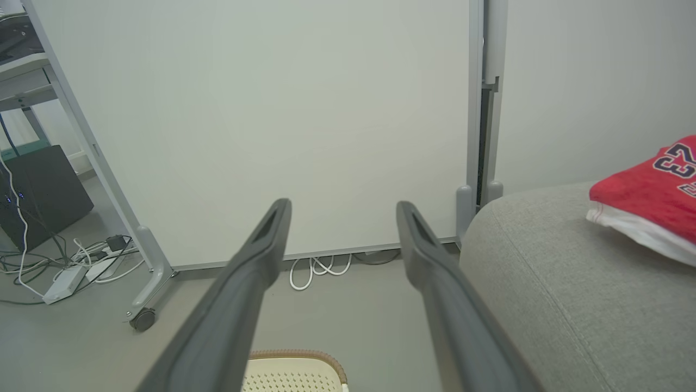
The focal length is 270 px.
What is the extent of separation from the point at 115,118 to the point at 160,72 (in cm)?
18.6

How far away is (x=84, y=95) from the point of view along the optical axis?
63.3 centimetres

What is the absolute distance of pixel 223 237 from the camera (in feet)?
2.639

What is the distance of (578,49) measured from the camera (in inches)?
21.47

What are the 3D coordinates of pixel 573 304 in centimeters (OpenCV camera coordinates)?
(21.6, 10.4, 24.3)

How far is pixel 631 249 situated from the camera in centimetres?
26.1

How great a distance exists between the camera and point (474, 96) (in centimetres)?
60.2

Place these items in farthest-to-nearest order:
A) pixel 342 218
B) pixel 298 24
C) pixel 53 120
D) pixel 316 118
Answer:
pixel 53 120 > pixel 342 218 > pixel 316 118 > pixel 298 24

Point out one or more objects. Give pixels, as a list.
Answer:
- red garment (647, 191)

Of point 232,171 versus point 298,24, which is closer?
point 298,24

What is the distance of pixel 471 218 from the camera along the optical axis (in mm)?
736

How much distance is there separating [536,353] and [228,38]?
2.411 feet

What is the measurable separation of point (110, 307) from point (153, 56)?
81.5 centimetres

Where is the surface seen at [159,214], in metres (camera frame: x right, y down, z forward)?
(-0.552, 0.059, 0.777)

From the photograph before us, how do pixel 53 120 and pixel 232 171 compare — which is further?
pixel 53 120

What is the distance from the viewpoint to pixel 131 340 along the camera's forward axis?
71.9 centimetres

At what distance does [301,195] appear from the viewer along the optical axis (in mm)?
731

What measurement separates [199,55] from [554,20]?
765mm
